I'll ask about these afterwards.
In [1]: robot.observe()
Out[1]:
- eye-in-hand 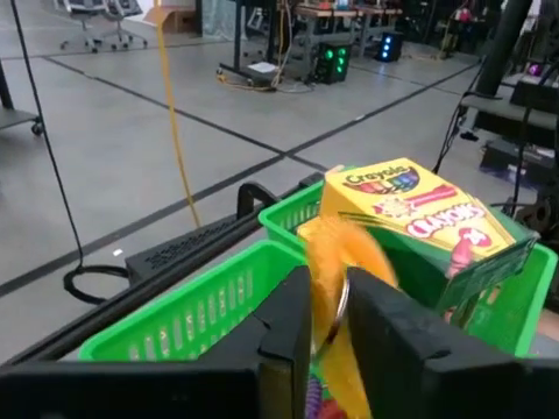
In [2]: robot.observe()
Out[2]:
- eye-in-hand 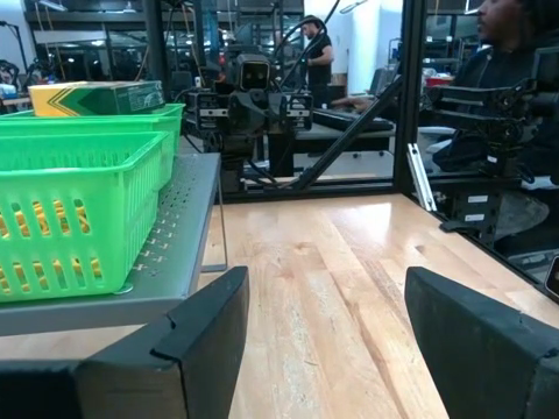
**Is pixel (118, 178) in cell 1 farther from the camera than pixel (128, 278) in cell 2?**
yes

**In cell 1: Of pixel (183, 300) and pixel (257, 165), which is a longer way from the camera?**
pixel (257, 165)

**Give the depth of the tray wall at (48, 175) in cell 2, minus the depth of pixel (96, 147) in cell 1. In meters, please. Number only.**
-2.52

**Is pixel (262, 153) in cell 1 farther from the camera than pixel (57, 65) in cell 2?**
no

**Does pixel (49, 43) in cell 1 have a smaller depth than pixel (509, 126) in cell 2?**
no

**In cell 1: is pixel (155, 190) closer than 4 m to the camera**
yes

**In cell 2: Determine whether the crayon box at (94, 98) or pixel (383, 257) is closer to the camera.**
crayon box at (94, 98)

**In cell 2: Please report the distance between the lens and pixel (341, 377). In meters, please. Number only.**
0.32

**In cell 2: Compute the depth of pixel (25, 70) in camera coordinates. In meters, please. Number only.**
4.69

